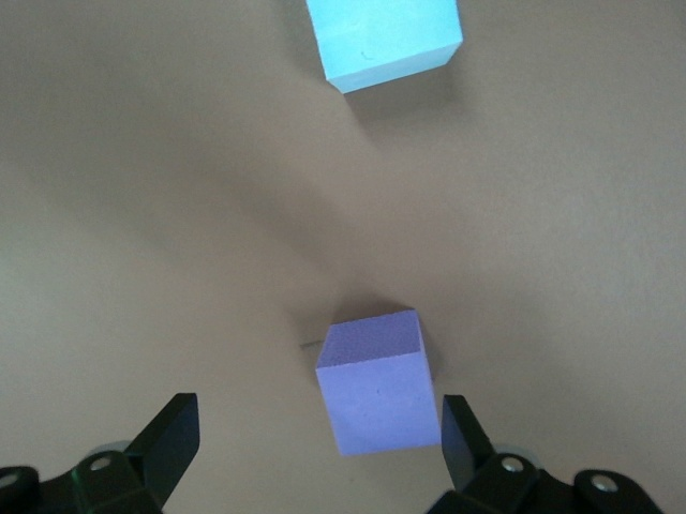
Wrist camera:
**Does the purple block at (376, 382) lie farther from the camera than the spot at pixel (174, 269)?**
No

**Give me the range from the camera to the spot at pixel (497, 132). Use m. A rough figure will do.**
0.24 m.

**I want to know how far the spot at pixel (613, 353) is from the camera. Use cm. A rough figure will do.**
About 27 cm.

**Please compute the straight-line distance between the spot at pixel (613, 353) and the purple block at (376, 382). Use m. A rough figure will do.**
My estimate is 0.17 m.

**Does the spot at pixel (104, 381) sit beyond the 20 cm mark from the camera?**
Yes

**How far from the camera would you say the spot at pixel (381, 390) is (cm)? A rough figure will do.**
It's about 22 cm away.

